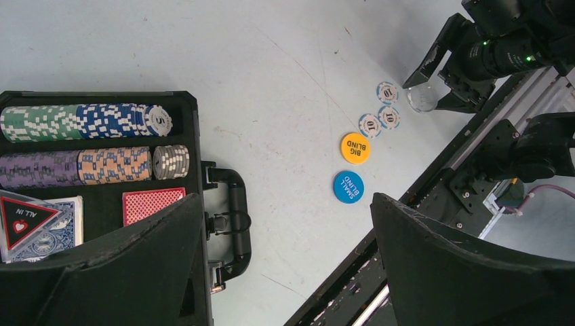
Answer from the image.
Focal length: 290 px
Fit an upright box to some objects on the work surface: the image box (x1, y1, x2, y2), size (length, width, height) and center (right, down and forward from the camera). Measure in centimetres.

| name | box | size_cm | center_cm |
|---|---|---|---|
| white poker chip | [144, 105, 173, 137] | [3.4, 2.8, 6.0] | [-16.1, -4.8, 37.1] |

